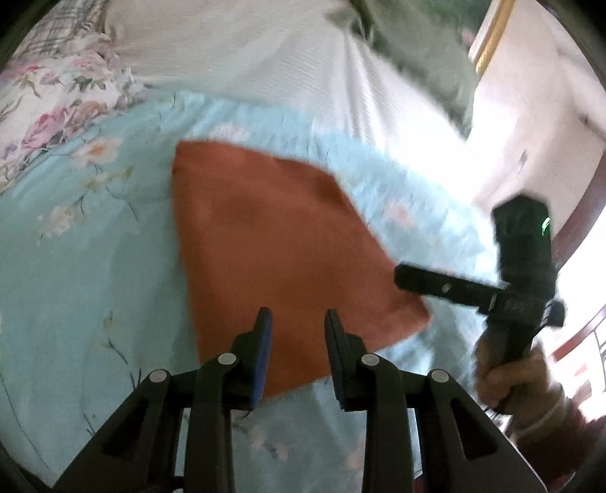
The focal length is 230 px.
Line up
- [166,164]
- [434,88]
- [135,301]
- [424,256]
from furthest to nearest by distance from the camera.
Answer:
[434,88]
[424,256]
[166,164]
[135,301]

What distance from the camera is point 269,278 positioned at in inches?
7.28

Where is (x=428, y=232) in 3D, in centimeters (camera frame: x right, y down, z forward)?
(27.9, -4.9, 45.1)

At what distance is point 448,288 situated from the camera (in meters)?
0.15

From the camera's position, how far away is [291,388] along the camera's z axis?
0.481 ft

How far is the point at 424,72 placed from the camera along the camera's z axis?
446 mm

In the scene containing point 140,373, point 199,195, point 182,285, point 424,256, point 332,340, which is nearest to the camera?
point 332,340

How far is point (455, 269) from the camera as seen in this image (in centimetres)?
39.9

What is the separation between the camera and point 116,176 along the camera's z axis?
22.3 centimetres

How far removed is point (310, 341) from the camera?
0.549 ft

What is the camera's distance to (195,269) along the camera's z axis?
0.16 m

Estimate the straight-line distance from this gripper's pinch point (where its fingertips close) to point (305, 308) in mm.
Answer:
53

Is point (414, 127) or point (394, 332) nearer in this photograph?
point (394, 332)

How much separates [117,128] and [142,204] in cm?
22.0

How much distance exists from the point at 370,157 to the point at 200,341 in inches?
23.47

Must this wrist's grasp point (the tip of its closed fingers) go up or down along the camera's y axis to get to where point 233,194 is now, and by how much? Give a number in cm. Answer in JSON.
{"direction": "up", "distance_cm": 9.9}

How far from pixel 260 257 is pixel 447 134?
0.82 m

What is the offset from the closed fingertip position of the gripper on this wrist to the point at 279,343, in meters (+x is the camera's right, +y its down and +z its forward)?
(-0.013, 0.027, 0.025)

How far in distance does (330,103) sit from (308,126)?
3.66 inches

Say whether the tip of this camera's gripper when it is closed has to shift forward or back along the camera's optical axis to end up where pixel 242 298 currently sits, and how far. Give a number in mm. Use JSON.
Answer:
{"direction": "forward", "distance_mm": 32}

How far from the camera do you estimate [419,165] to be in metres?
0.69

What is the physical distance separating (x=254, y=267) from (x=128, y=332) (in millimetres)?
116

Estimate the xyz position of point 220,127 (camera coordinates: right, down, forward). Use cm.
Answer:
(-14.5, -23.5, 37.1)

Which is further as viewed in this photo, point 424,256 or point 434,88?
point 434,88

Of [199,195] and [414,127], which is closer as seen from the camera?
[199,195]

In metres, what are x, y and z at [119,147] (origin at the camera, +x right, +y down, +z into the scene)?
(-0.275, -0.164, 0.252)

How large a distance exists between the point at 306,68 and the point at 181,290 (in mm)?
533
